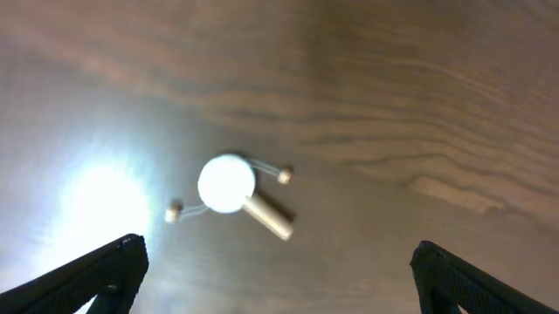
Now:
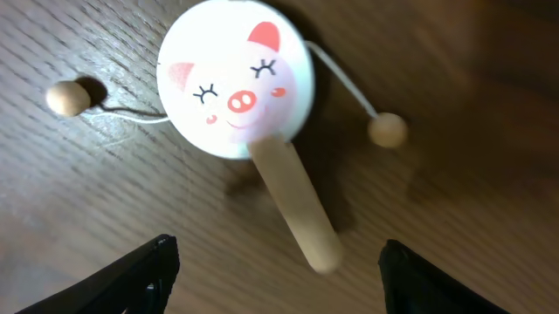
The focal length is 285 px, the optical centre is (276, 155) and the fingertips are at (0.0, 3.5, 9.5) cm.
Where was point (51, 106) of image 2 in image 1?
[167, 220]
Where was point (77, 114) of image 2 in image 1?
[176, 219]
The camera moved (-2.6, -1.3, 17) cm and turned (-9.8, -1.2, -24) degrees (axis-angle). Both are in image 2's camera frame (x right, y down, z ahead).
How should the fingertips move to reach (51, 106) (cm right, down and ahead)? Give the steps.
Same point in image 1: (167, 220)
Lens distortion: small
With the camera's turn undone = (167, 220) rotated by (9.8, 1.2, 24) degrees = (168, 124)
Parallax in x = 168 - 51 = 117 px
Pixels from centre = 168 - 276 = -108 px
Depth = (focal length × move right - pixels from centre × move ahead) / parallax = (285 × (-2.6) - (-108) × 17) / 117 = (-741 - (-1836)) / 117 = 1095 / 117 = 9.4 cm
Right of the camera ≈ -7.6 cm
Down from the camera ≈ -1.6 cm
Offset = (right, down, depth) - fingertips = (-7.6, -1.6, 9.4) - (0.0, 3.5, 9.5) = (-7.6, -5.1, -0.1) cm
Between the fingers? no
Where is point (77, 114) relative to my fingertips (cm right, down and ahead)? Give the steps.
Same point in image 1: (176, 219)
Lens distortion: small
With the camera's turn undone = (176, 219) rotated by (9.8, 1.2, 24) degrees = (176, 127)
Parallax in x = 176 - 77 = 99 px
Pixels from centre = 176 - 276 = -100 px
Depth = (focal length × move right - pixels from centre × move ahead) / parallax = (285 × (-2.6) - (-100) × 17) / 99 = (-741 - (-1700)) / 99 = 959 / 99 = 9.7 cm
Right of the camera = (x - centre x) × depth / focal length = (77 - 276) × 9.7 / 285 = -6.8 cm
Down from the camera = (y - centre y) × depth / focal length = (114 - 155) × 9.7 / 285 = -1.4 cm
Offset = (right, down, depth) - fingertips = (-6.8, -1.4, 9.7) - (0.0, 3.5, 9.5) = (-6.8, -4.9, 0.2) cm
Between the fingers? no
